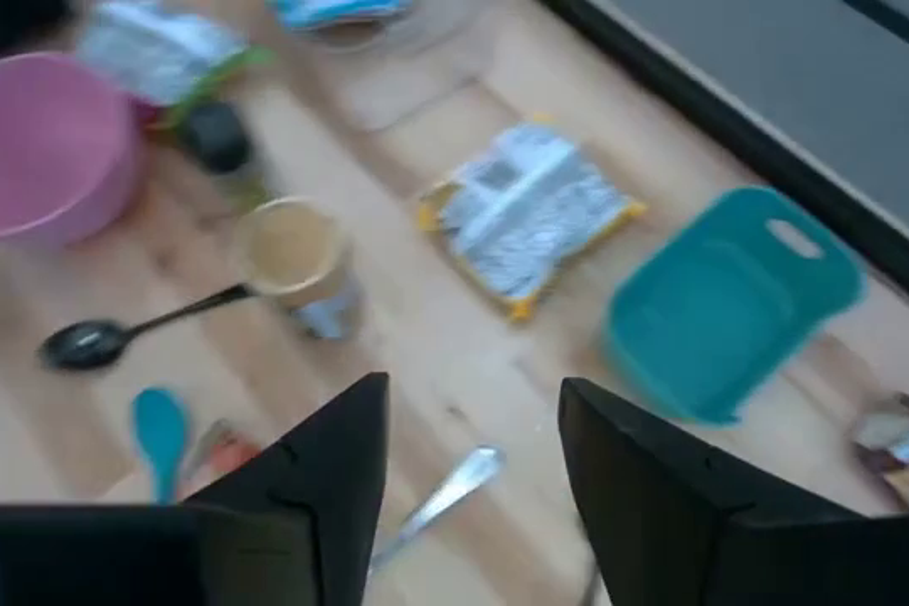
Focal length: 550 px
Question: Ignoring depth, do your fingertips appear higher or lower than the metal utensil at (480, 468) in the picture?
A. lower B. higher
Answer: B

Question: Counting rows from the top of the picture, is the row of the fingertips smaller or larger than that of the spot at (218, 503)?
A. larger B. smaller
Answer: B

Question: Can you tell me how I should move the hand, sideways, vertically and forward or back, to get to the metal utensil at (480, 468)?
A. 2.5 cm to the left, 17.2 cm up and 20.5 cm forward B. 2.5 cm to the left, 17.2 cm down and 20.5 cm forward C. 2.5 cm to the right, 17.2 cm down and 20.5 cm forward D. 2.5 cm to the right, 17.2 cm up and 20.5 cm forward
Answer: C

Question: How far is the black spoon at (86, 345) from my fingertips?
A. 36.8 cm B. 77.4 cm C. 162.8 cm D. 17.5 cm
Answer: A

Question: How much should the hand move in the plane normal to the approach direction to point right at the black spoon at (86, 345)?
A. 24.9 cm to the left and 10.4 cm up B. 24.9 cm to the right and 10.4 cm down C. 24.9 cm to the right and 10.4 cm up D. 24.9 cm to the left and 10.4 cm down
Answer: D

